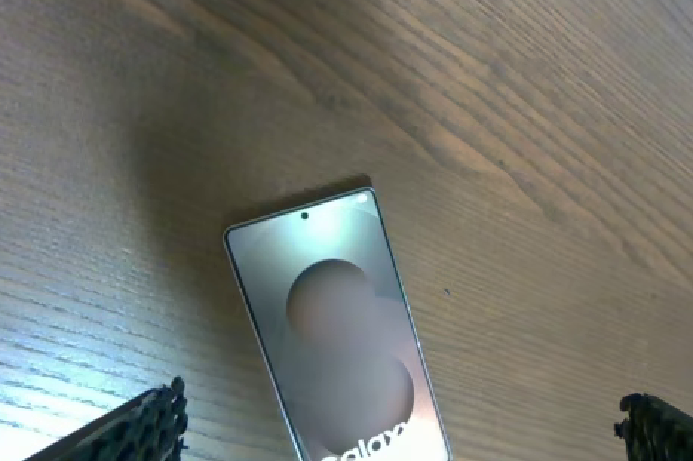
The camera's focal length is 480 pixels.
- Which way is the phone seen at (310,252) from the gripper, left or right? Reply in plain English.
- From what I can see, left.
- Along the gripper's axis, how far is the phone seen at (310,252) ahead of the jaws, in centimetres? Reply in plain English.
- Still 13.8 cm.
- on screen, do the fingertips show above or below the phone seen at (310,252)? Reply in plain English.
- The fingertips appear below the phone seen at (310,252) in the picture.
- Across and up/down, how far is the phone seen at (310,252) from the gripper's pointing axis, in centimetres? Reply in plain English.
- You'd move 5.0 cm left and 3.1 cm down.
